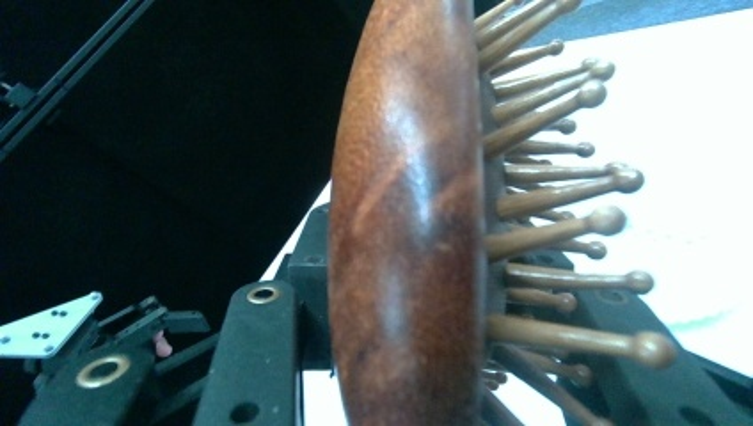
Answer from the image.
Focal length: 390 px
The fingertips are 20.4 centimeters off the table.
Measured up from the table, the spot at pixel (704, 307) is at 0.0 centimeters.
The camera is 27.4 centimeters above the table.
